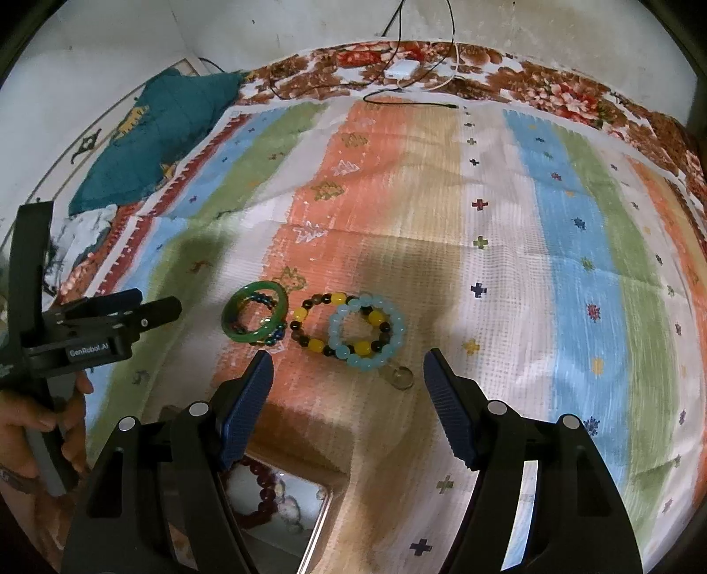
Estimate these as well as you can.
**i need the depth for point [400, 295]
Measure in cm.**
~25.2 cm

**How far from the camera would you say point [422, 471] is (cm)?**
~16.5 cm

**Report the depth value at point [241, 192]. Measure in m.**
~0.382 m

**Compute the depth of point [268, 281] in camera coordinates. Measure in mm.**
~283 mm

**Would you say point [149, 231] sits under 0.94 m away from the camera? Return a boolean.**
true

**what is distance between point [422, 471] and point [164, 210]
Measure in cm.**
~56.6 cm

